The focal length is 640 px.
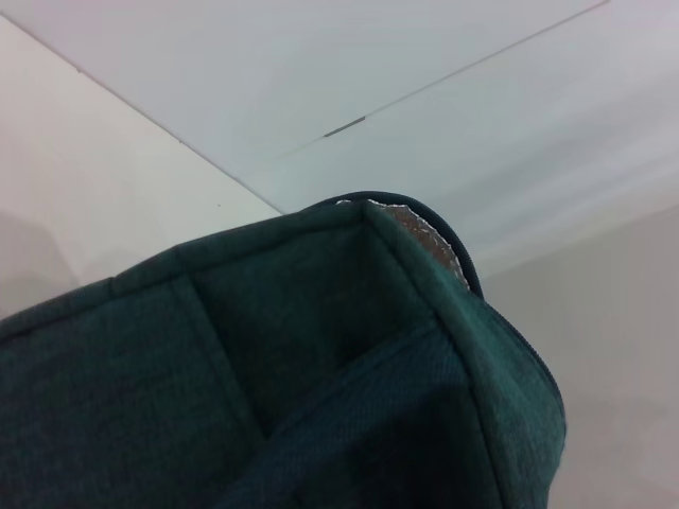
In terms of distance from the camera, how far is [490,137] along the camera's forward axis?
74.3 cm

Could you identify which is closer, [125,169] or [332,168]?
[125,169]

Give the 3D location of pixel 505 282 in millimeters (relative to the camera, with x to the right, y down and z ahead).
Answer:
(434, 63, 1626)

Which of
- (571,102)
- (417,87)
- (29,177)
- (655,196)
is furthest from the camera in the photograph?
(655,196)

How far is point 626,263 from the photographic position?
5.215 feet

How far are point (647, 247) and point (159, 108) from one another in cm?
141.7

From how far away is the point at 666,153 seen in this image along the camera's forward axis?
3.480 feet

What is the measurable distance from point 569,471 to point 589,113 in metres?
1.084

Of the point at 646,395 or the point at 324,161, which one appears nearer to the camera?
the point at 324,161

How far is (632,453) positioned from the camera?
1549 millimetres

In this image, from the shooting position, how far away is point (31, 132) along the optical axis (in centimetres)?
34.4

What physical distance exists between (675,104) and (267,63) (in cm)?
61.7

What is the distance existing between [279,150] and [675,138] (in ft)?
2.284

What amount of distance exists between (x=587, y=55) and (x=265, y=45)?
1.140 ft

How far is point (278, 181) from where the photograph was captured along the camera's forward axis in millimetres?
674

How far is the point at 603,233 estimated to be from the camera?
5.189 feet

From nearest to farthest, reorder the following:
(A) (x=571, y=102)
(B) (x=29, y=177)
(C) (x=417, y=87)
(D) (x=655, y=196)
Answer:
(B) (x=29, y=177)
(C) (x=417, y=87)
(A) (x=571, y=102)
(D) (x=655, y=196)

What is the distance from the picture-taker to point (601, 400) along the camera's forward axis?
1.573 metres

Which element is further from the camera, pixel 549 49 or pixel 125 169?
pixel 549 49

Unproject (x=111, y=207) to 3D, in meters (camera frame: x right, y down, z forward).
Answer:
(-0.133, -0.030, 0.391)

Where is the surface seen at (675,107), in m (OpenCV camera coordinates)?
(0.452, -0.198, 0.860)

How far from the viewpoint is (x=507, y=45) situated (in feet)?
1.858

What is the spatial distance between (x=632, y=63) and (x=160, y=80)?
0.498 meters
